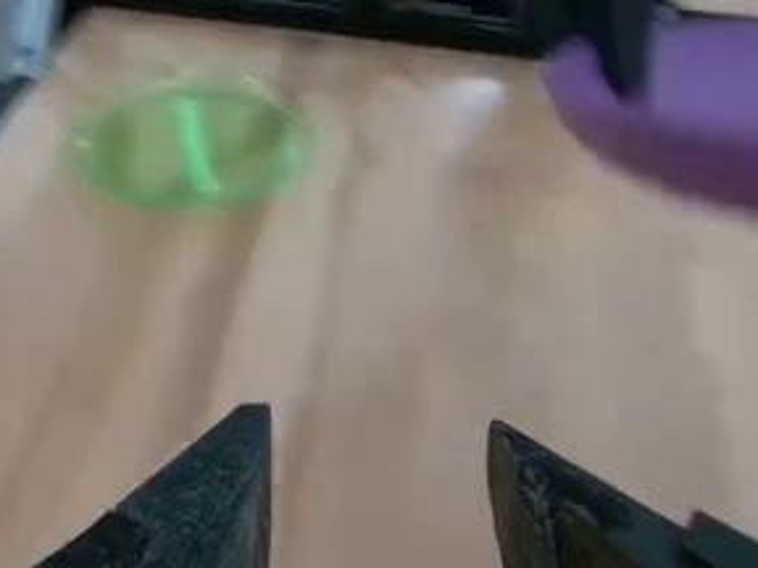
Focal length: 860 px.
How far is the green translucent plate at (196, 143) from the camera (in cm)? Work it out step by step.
True size ≈ 14.9 cm
Opposite edges: (72, 144), (309, 144)
Size in pixels = 309 − 72 = 237 px
Depth = focal length × true size ÷ size in pixels = 860 × 14.9 ÷ 237 = 54.1 cm
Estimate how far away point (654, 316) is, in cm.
44.2
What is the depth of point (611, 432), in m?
0.388
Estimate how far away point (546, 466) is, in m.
0.086
